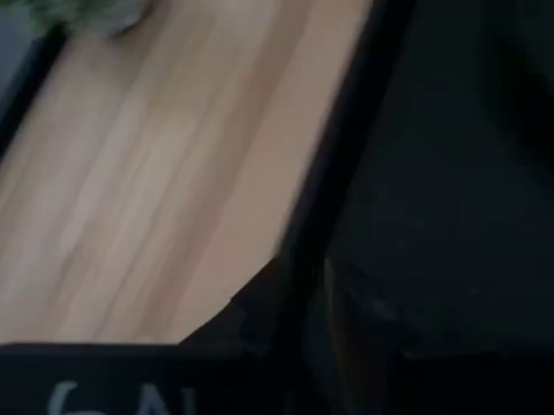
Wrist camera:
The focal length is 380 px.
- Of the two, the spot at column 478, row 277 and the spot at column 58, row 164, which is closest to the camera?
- The spot at column 478, row 277.
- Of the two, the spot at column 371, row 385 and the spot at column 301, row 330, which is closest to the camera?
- The spot at column 371, row 385.
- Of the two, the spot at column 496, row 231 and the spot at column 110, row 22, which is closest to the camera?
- The spot at column 496, row 231.
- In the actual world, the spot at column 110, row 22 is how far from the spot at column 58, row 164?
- 13.3 cm.
